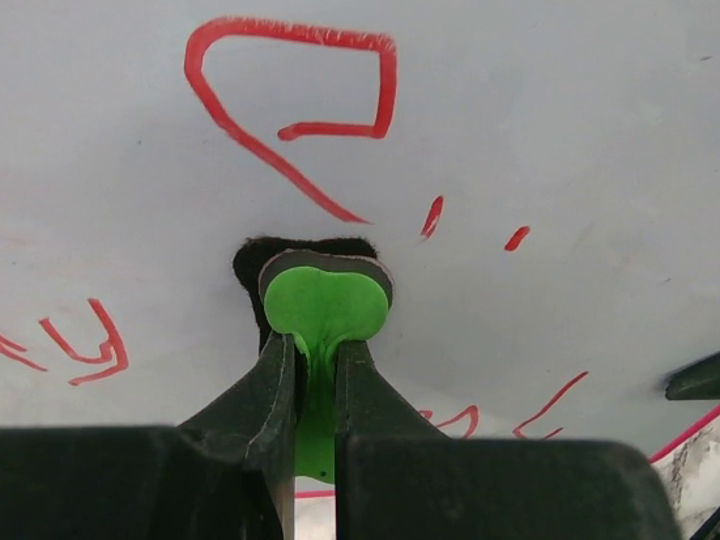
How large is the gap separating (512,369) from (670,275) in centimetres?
6.2

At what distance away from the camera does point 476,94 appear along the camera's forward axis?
11.0 cm

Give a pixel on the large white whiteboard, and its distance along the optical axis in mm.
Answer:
(578,101), 113 mm

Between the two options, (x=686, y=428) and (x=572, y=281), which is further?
(x=686, y=428)

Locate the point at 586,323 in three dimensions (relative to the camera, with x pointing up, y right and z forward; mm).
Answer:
(-18, 77, 175)

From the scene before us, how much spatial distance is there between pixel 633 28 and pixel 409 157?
0.051 m

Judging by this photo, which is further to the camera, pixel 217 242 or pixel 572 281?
pixel 572 281

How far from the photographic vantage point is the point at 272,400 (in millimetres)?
95

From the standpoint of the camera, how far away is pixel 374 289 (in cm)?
13.1

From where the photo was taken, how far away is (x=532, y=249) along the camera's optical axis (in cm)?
14.5

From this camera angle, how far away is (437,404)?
0.208m

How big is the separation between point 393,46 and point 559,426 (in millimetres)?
192

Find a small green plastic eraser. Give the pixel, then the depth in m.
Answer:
(324, 300), 0.131 m

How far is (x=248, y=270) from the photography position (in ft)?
0.469

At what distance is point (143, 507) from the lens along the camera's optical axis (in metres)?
0.039

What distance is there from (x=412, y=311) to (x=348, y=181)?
5.6cm

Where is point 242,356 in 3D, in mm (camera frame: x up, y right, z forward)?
(-29, -40, 172)

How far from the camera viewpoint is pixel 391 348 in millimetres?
176

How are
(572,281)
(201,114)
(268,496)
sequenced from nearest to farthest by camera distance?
1. (268,496)
2. (201,114)
3. (572,281)
